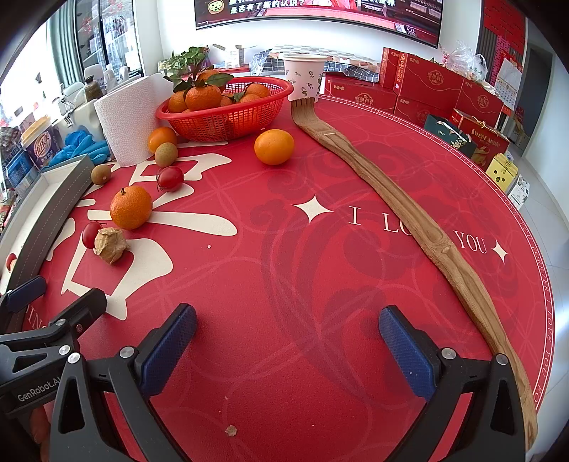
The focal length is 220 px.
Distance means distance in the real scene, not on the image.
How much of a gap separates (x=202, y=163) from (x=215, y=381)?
0.191m

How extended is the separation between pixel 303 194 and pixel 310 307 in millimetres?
91

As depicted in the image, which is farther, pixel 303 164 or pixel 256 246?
pixel 303 164

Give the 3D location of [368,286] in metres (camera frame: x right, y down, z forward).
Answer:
(0.049, 0.026, 0.123)

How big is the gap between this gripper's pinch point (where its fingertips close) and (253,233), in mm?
52

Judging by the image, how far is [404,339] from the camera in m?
0.079

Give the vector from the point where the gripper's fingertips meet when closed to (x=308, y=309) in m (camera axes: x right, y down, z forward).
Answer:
(0.011, 0.000, -0.014)

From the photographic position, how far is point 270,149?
0.172m

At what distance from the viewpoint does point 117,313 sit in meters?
0.108

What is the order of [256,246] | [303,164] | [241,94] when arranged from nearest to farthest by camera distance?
[256,246], [303,164], [241,94]

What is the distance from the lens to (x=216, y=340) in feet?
0.342

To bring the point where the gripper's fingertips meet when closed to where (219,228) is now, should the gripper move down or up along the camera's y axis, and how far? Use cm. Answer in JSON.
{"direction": "up", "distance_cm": 4.7}

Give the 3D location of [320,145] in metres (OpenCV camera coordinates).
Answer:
(0.036, -0.105, 0.217)

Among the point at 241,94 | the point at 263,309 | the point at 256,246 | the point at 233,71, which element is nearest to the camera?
the point at 263,309

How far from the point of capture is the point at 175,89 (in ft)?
0.647

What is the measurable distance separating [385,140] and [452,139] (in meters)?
0.962

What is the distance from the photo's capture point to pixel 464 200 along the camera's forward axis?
176mm

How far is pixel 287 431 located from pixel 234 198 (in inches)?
6.30

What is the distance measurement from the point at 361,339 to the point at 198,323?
3.52 inches

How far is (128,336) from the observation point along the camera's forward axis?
10.0 cm

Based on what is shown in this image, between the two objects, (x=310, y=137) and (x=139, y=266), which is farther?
(x=310, y=137)

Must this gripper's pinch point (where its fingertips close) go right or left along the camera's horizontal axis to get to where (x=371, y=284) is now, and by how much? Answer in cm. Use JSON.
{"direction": "right", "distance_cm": 5.0}

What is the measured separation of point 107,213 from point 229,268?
0.153m

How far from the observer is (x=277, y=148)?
0.562ft

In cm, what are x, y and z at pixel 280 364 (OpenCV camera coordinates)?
(-0.3, 6.1, 9.8)

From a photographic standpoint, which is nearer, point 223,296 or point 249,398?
point 249,398

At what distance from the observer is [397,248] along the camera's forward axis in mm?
140
